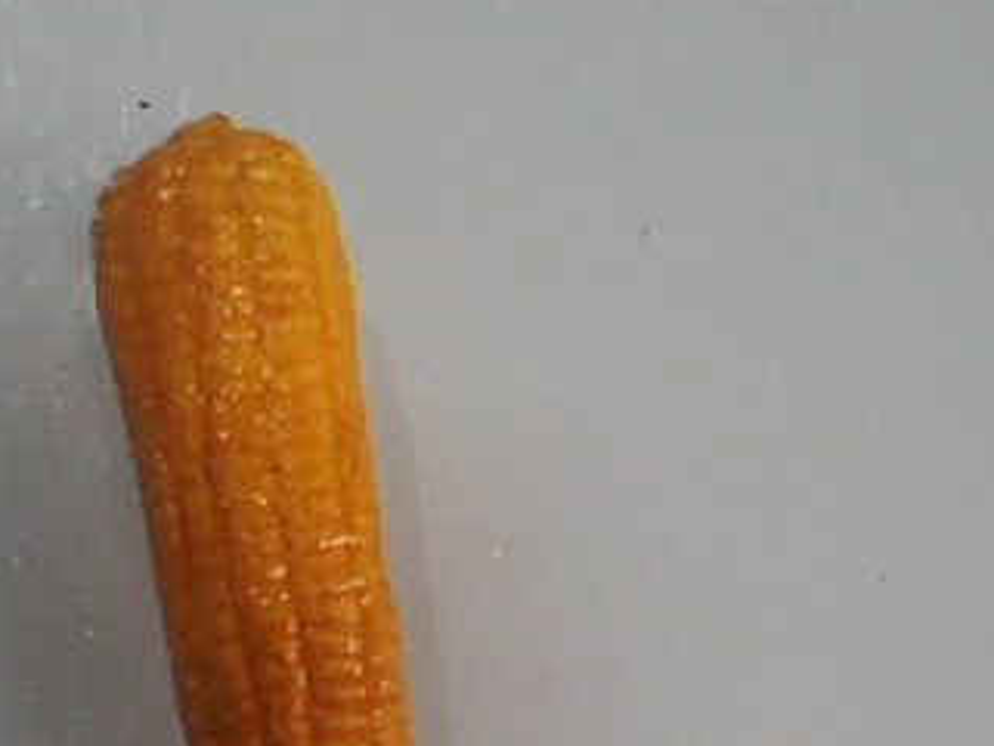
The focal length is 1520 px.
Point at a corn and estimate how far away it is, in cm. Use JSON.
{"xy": [224, 280], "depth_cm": 24.8}
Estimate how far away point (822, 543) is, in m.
0.292
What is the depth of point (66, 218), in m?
0.295
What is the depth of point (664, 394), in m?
0.295
